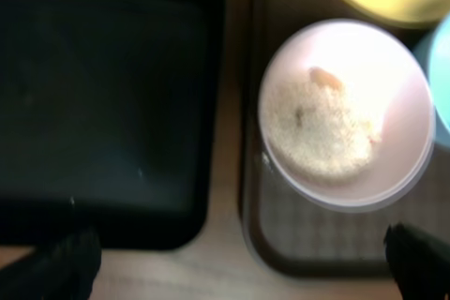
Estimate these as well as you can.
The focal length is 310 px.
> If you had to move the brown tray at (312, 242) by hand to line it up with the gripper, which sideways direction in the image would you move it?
left
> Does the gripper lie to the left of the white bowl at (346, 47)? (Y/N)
Y.
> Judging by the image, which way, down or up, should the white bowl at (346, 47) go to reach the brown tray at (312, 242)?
down
